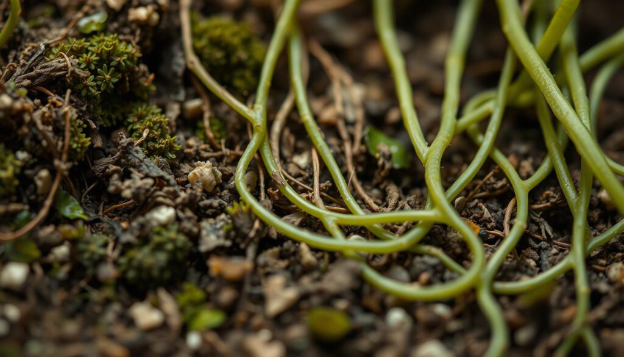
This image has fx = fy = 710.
### Find the distance between the green leaf at (x=391, y=144) and the green moss clump at (x=228, y=52). Give it in m. Digits only.
0.040

### Is it the small stone at (x=278, y=295) or the green moss clump at (x=228, y=52) that's farther from the camera?
green moss clump

### Compute the depth of the point at (x=81, y=251) in camera coordinates. Give it in m. Digits only.
0.116

### Give me the range from the camera to the green leaf at (x=391, y=144). Give it in m. Digits only.
0.146

